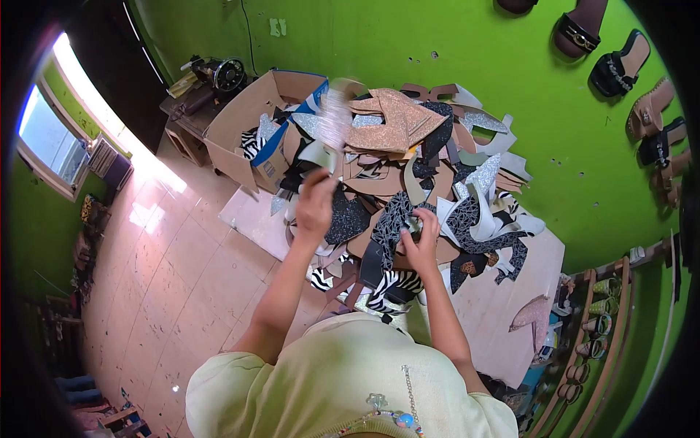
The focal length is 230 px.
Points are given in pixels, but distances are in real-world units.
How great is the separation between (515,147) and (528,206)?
0.28 metres

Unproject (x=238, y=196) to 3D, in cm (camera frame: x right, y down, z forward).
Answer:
(-36.7, -6.3, 63.4)

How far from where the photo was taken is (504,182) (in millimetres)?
506

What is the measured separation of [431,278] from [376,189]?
0.804 feet

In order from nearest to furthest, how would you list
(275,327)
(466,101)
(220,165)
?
(275,327) < (466,101) < (220,165)

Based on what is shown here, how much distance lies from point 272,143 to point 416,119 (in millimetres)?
366

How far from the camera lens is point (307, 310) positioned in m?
1.24

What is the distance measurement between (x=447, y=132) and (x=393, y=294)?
1.446 feet

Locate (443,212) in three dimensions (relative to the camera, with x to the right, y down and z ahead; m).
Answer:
(0.225, -0.012, 0.549)

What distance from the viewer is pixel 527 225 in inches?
24.28

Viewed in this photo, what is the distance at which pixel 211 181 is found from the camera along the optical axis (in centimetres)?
140.9

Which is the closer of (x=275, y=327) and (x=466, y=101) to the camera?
(x=275, y=327)

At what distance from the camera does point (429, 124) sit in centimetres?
50.4

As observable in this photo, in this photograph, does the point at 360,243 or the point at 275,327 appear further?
the point at 360,243

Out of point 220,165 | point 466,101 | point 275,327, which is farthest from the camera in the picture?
point 220,165

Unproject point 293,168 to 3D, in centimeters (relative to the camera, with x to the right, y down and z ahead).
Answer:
(-16.8, -13.1, 58.9)

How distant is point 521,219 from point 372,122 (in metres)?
0.61

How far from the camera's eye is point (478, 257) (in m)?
0.58

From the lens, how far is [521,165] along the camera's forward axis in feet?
1.80

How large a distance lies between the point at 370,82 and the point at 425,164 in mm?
362

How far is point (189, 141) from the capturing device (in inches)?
46.78

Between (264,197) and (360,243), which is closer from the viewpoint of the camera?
(360,243)

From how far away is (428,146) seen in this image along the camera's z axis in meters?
0.52
